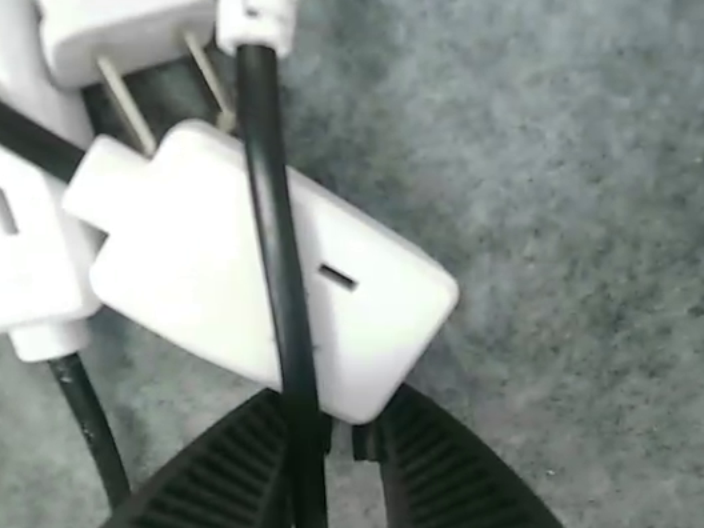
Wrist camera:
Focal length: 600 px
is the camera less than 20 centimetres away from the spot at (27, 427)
yep
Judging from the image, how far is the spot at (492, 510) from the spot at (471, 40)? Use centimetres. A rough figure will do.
about 7 centimetres
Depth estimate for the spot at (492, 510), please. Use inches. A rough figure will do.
about 3 inches
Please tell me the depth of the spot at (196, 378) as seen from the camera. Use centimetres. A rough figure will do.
about 12 centimetres
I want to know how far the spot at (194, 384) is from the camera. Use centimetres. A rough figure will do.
about 12 centimetres
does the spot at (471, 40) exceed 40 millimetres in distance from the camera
yep
